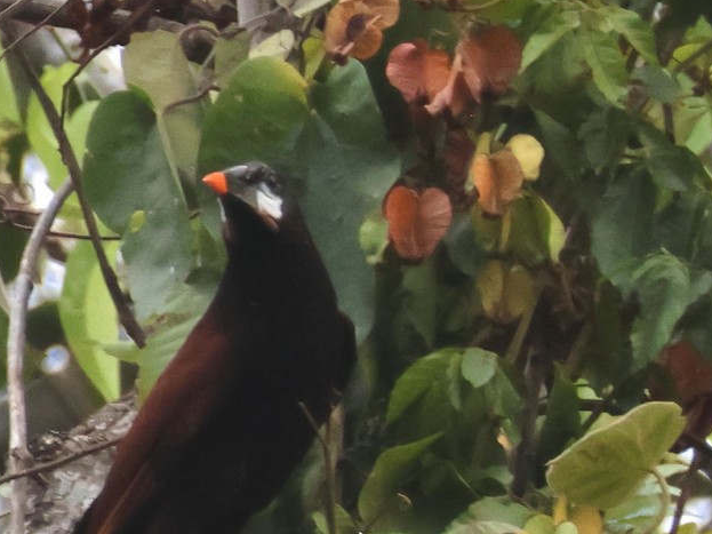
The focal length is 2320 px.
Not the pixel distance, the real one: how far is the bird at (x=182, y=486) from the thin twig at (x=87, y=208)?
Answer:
0.19 m
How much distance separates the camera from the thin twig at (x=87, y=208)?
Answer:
1.27 m
